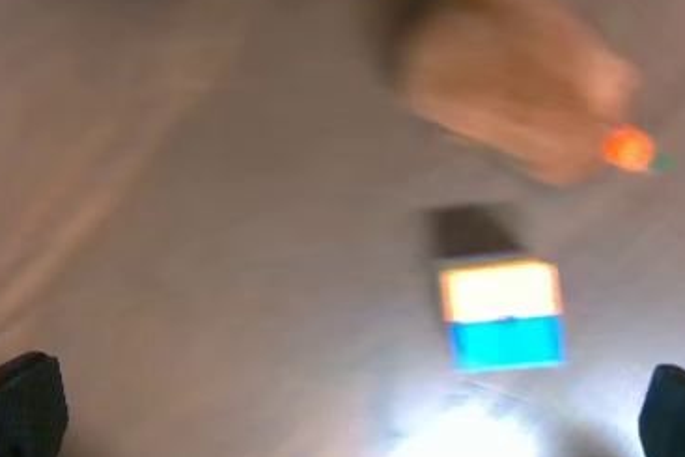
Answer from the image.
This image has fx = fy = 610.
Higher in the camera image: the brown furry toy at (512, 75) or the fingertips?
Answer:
In the camera image, the brown furry toy at (512, 75) appears higher than the fingertips.
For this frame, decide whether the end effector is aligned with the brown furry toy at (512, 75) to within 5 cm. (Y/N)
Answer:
N
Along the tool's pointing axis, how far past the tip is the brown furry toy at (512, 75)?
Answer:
0.197 m in the pointing direction.
